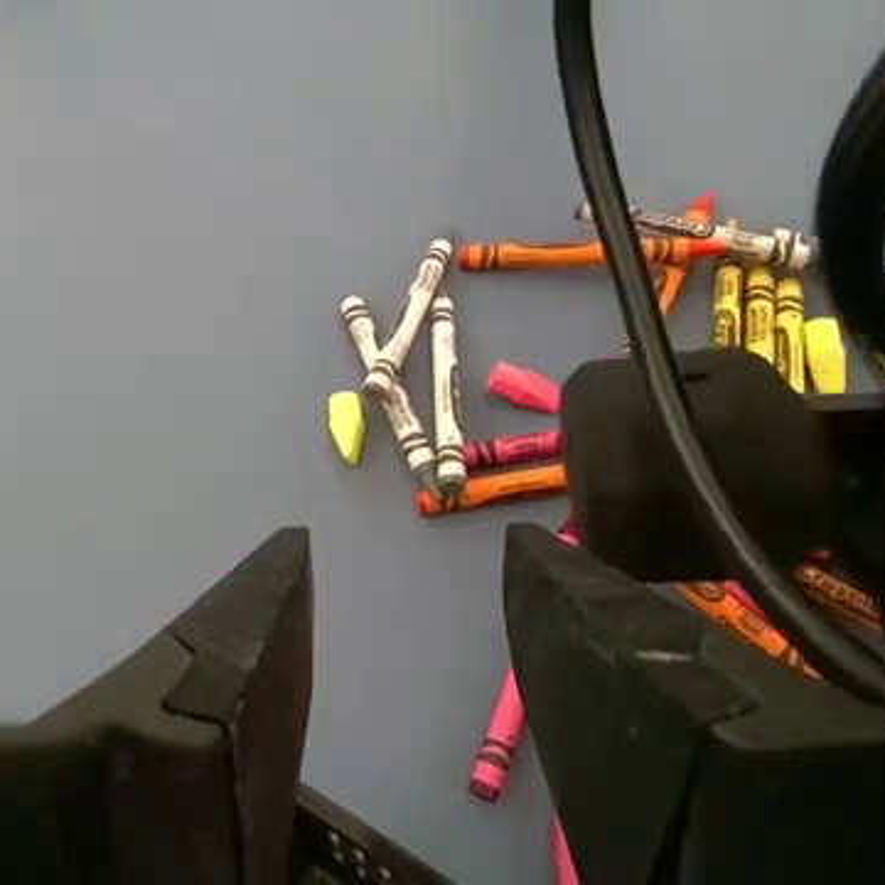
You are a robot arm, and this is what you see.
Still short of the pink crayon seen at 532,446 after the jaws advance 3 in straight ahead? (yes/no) yes
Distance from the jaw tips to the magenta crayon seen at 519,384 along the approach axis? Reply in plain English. The magenta crayon seen at 519,384 is 6.5 in ahead.
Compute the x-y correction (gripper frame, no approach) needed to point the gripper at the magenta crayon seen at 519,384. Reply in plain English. Move 2.1 in to the right and 0.9 in down.
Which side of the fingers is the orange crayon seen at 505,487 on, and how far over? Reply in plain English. Something like 1.8 in to the right.
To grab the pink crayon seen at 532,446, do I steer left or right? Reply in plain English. The answer is right.
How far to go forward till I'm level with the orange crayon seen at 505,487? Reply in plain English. Around 5.5 in forward.
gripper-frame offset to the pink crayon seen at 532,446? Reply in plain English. Measured from the fingertips in the gripper's frame, the pink crayon seen at 532,446 lies 2.2 in to the right, 1.5 in down and 5.9 in forward.
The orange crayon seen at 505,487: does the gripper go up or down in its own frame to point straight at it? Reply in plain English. In the tool frame, pointing straight at the orange crayon seen at 505,487 requires the gripper to move down.
